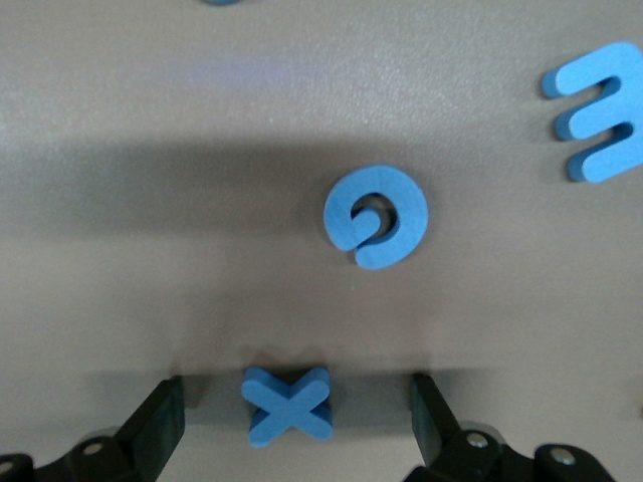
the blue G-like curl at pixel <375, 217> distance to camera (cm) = 11.9
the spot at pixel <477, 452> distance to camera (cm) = 9.9
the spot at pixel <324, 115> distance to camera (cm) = 11.9
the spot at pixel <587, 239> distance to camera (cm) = 12.7
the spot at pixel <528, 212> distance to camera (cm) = 12.5
